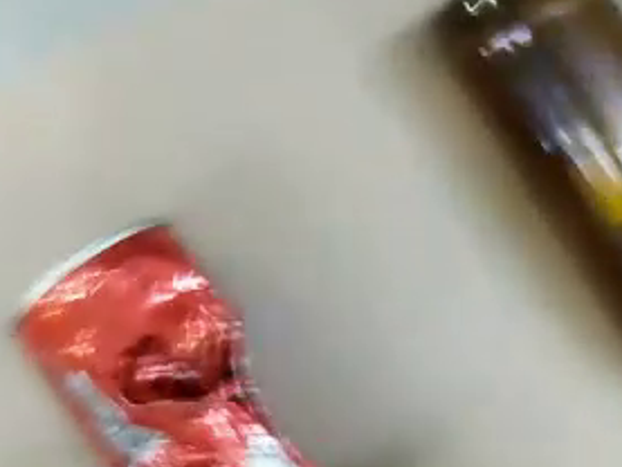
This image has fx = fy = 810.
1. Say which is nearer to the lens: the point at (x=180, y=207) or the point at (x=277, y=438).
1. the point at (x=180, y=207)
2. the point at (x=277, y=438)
2
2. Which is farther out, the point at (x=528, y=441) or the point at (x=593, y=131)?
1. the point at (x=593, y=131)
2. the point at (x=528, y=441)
2
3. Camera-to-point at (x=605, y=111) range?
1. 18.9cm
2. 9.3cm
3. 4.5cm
1
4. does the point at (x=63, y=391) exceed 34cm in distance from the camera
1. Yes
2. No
2
